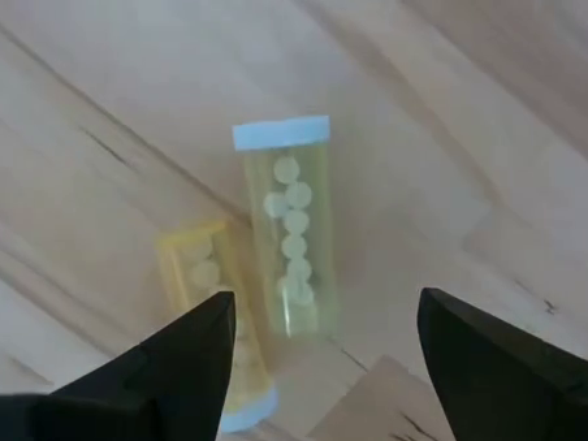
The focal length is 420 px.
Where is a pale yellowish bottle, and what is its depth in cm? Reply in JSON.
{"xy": [281, 143], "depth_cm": 11.8}
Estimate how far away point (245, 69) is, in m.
0.125
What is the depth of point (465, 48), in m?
0.121
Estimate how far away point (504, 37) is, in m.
0.119
